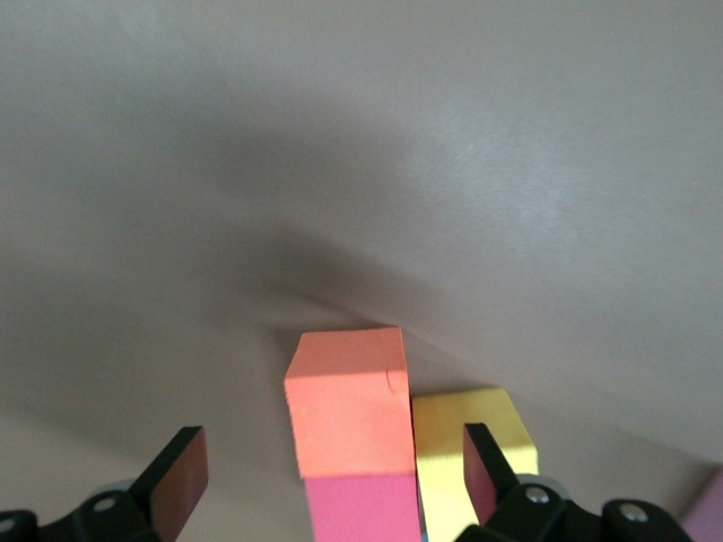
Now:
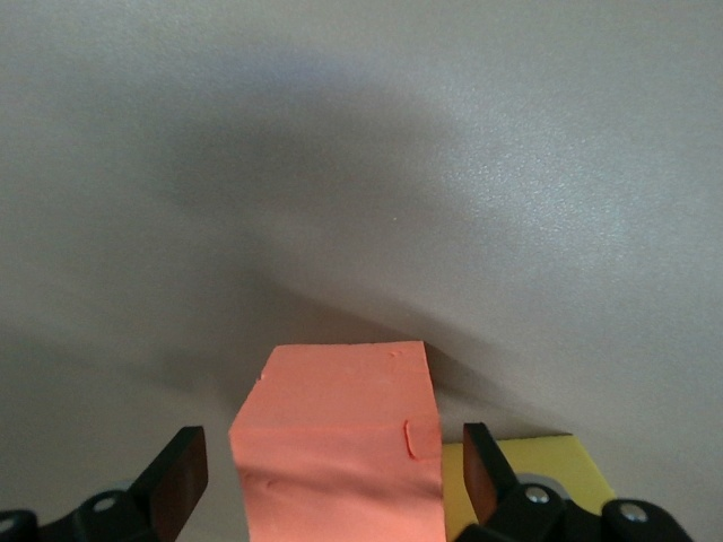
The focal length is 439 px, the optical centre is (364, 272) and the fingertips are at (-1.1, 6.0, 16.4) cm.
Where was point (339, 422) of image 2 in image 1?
[345, 369]
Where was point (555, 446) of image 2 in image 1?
[489, 399]
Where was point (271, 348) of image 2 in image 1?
[300, 334]
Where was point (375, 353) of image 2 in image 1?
[369, 335]
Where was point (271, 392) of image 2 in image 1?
[306, 358]
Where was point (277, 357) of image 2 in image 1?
[305, 339]
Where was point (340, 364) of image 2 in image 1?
[347, 341]
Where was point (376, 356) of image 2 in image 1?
[370, 336]
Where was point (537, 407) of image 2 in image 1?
[473, 364]
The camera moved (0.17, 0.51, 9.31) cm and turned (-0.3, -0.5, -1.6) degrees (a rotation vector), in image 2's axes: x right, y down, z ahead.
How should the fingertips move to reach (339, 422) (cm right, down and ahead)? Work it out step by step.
Match in image 1: (345, 369)
Lens distortion: small
Without the rotation = (345, 369) rotated by (0.3, 0.5, 1.6) degrees = (346, 366)
Disparity in y = 366 − 422 = -56 px
Pixels from centre = 366 − 272 = 94 px
Depth = (focal length × move down − pixels from centre × move ahead) ÷ disparity = (439 × 0.51 − 94 × 9.31) ÷ (-56) = (223.89 − 875.14) ÷ (-56) = -651.25 ÷ (-56) = 11.6 cm
Right of the camera = (x − centre x) × depth ÷ focal length = (339 − 364) × 11.6 ÷ 439 = -0.7 cm
Down from the camera = (y − centre y) × depth ÷ focal length = (422 − 272) × 11.6 ÷ 439 = 4.0 cm
Offset = (right, down, depth) − fingertips = (-0.7, 4.0, 11.6) − (-1.1, 6.0, 16.4) = (0.4, -2.0, -4.8) cm
Between the fingers? no
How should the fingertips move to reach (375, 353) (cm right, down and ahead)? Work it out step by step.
Match in image 1: (369, 335)
Lens distortion: small, but the parallax is too slight for a reliable depth
Depth ≈ 17.0 cm
Right of the camera = (x − centre x) × depth ÷ focal length = (375 − 364) × 17.0 ÷ 439 = 0.4 cm
Down from the camera = (y − centre y) × depth ÷ focal length = (353 − 272) × 17.0 ÷ 439 = 3.1 cm
Offset = (right, down, depth) − fingertips = (0.4, 3.1, 17.0) − (-1.1, 6.0, 16.4) = (1.5, -2.9, 0.6) cm
Between the fingers? no
